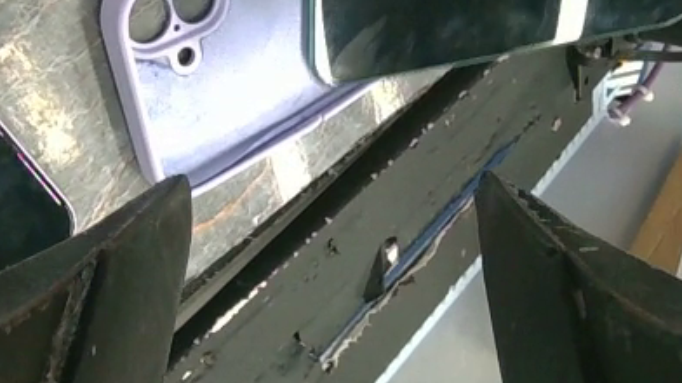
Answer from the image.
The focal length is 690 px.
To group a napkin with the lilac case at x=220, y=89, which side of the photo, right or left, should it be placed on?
Left.
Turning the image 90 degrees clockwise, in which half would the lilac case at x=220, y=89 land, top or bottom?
Top.
